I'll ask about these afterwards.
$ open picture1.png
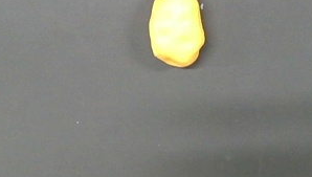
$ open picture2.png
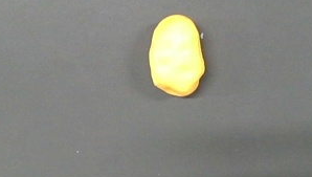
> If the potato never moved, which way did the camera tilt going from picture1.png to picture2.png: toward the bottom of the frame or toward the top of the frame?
toward the top of the frame
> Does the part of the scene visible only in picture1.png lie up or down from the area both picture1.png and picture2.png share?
down
